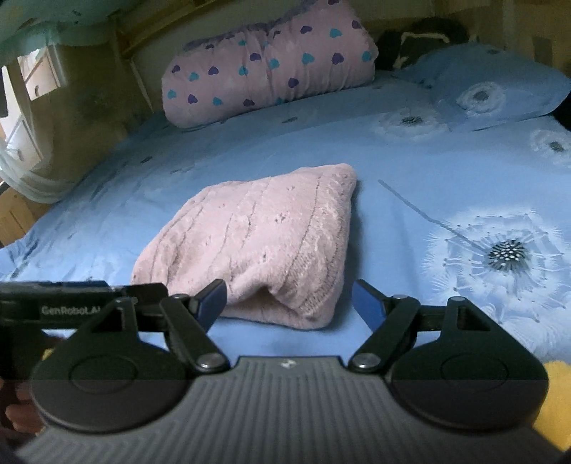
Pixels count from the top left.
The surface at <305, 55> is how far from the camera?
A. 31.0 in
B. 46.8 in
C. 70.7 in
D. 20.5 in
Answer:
A. 31.0 in
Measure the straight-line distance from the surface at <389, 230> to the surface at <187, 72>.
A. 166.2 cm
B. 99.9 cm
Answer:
B. 99.9 cm
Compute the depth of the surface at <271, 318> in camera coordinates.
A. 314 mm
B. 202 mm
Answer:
B. 202 mm
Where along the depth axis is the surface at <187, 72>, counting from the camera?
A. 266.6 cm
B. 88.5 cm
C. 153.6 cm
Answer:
B. 88.5 cm
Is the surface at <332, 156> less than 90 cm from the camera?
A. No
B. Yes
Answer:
B. Yes
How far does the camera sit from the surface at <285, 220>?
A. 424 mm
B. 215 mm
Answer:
B. 215 mm
